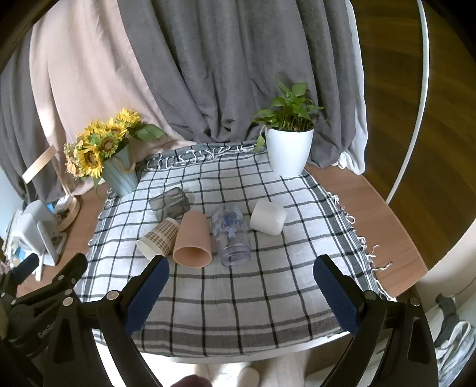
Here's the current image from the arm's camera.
1. If things can only be pushed leftward in the camera's view, which of the white cup at (268, 216) or the gingham-patterned paper cup at (159, 241) should be pushed to widen the gap between them?
the gingham-patterned paper cup
2. If you cut the photo vertically between the white cup at (268, 216) and the gingham-patterned paper cup at (159, 241), would the gingham-patterned paper cup at (159, 241) be on the left-hand piece?
yes
